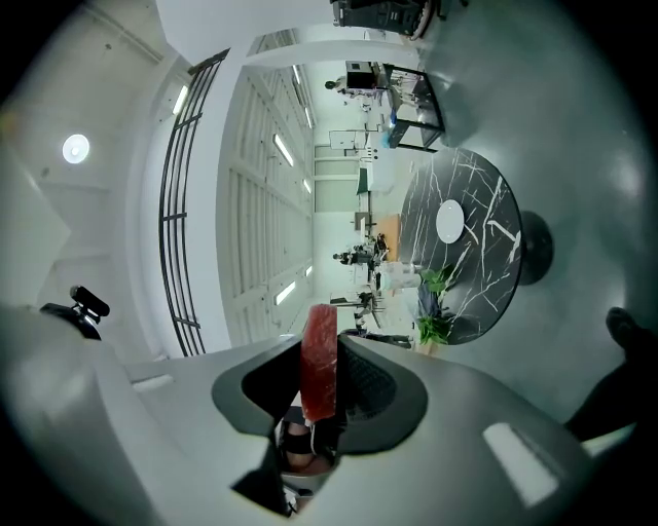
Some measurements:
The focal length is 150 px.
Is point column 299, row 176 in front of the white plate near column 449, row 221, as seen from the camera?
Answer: nope
